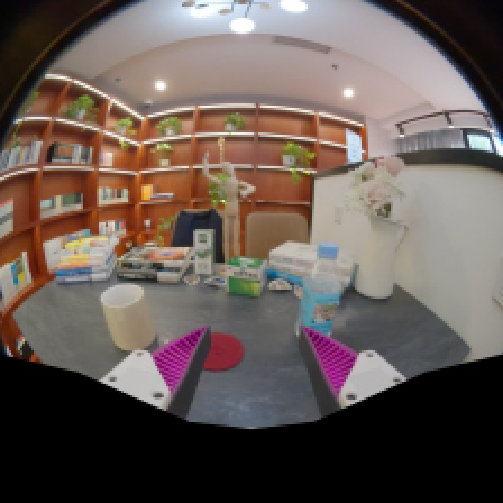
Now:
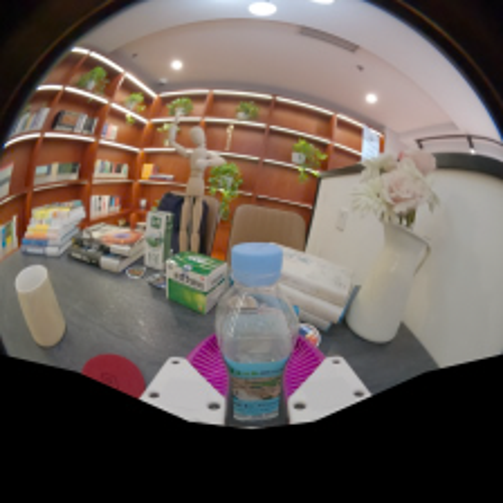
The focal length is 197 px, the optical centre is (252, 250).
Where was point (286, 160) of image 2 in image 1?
[277, 164]
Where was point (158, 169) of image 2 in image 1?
[157, 189]
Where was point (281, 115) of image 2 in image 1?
[267, 121]
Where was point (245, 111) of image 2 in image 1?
[233, 122]
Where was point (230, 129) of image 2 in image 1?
[221, 142]
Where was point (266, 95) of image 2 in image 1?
[249, 104]
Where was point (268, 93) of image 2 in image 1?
[251, 102]
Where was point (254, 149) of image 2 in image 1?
[246, 157]
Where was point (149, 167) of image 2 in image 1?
[148, 188]
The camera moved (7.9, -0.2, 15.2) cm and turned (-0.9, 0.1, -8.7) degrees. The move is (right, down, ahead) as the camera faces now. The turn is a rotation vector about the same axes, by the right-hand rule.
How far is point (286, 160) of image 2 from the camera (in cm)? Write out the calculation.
In image 1: (277, 164)
Lens distortion: too large to triangulate
Estimated depth ≈ 212.8 cm
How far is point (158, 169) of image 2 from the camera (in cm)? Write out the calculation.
In image 1: (157, 189)
Lens distortion: too large to triangulate
Estimated depth ≈ 220.1 cm
